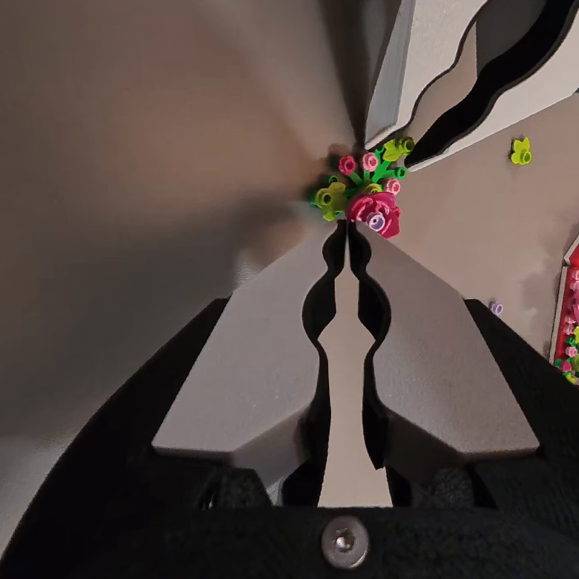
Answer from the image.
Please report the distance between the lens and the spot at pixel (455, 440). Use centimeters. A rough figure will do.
I'd estimate 6 centimeters.
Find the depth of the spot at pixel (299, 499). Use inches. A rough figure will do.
8 inches from the camera.
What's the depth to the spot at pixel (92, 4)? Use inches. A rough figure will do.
Somewhere near 5 inches.
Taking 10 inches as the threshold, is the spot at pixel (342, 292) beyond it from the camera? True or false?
false
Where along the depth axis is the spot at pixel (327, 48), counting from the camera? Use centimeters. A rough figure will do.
The camera is 14 centimeters from the spot at pixel (327, 48).
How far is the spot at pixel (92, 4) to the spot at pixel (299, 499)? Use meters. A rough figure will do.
It comes to 0.21 meters.
